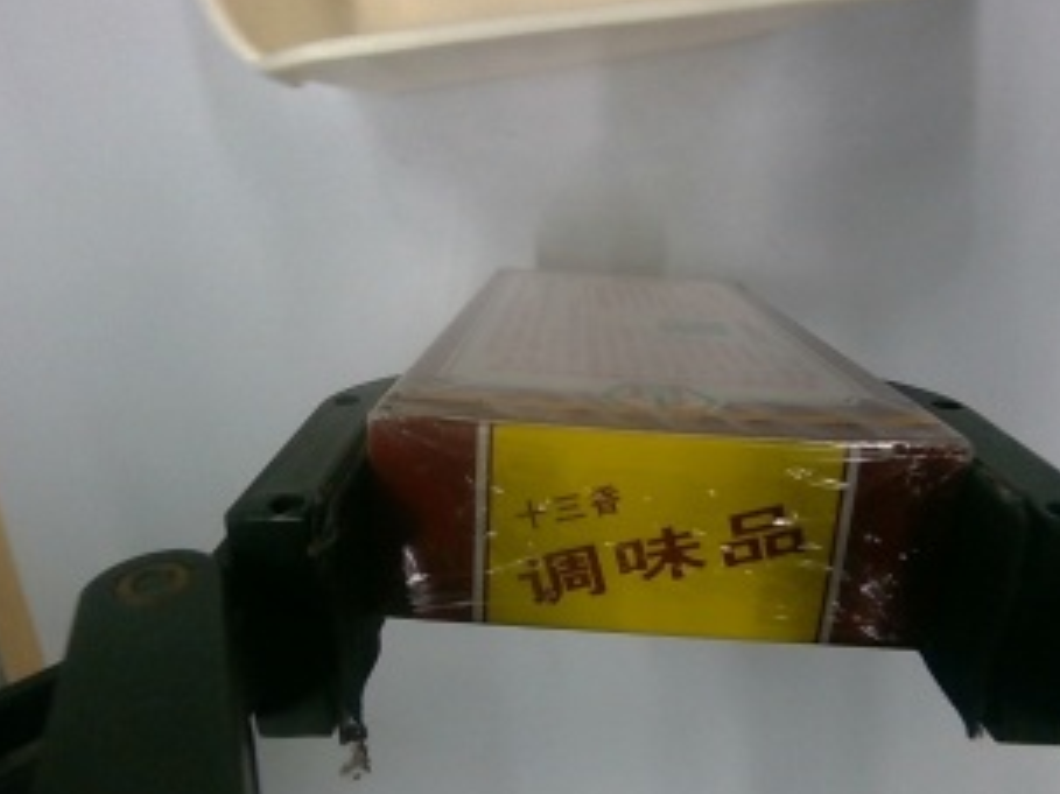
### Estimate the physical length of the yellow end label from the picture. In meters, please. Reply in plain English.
around 0.032 m

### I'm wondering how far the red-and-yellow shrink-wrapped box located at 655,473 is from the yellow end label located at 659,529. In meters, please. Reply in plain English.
roughly 0.005 m

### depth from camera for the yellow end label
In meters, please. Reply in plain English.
Estimated at 0.069 m.

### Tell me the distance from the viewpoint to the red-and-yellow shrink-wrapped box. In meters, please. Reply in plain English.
The camera is 0.068 m from the red-and-yellow shrink-wrapped box.

